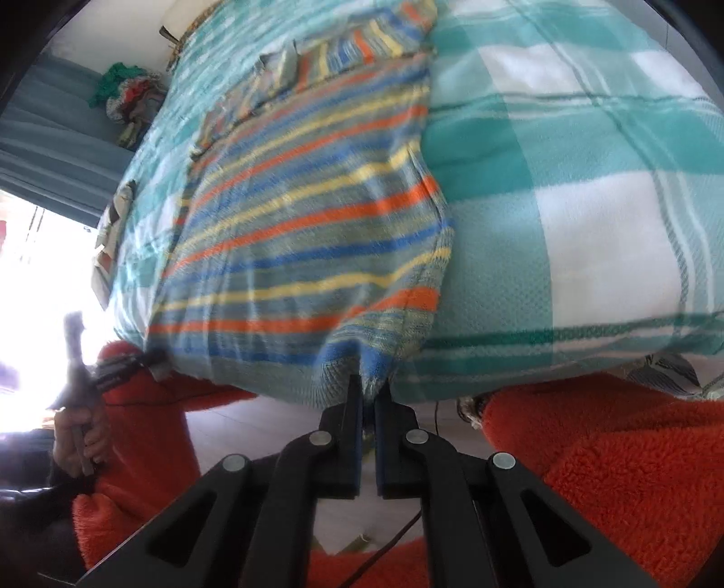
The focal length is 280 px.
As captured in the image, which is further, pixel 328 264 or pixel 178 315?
pixel 178 315

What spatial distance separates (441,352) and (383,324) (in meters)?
0.035

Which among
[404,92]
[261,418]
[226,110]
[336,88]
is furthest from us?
[261,418]

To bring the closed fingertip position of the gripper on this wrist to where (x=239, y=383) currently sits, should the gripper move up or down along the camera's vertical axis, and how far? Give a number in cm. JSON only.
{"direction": "down", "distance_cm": 2.5}

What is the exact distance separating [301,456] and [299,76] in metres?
0.377

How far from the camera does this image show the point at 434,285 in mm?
127

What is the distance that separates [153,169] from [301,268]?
2.322 feet

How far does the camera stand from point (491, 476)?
6.1 centimetres

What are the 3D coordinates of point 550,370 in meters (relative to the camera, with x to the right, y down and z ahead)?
(0.090, 0.029, 0.112)

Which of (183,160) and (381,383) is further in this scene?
(183,160)

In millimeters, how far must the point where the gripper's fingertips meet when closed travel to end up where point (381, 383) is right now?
21

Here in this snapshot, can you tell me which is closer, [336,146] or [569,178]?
[569,178]

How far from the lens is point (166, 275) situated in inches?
11.56

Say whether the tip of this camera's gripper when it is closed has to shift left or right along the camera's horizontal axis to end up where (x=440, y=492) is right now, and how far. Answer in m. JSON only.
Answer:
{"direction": "right", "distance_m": 0.017}

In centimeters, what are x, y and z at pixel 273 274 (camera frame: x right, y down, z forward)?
(-6.7, -2.6, 19.3)

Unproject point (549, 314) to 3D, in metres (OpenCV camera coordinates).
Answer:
(0.082, 0.002, 0.106)

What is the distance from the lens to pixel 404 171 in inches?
6.03

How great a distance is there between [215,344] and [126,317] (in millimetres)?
336

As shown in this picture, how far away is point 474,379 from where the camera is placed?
130 mm

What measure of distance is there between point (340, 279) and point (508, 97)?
175mm

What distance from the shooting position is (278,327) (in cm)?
18.5

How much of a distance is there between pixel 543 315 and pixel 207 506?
5.63 inches

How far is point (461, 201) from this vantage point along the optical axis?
135 millimetres

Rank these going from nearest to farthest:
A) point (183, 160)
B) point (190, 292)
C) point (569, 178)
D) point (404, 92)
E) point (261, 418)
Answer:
point (569, 178) → point (404, 92) → point (190, 292) → point (183, 160) → point (261, 418)

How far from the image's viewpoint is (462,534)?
42 mm

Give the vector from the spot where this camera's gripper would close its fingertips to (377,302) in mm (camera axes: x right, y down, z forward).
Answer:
(5, -41, 17)

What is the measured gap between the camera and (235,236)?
226 mm
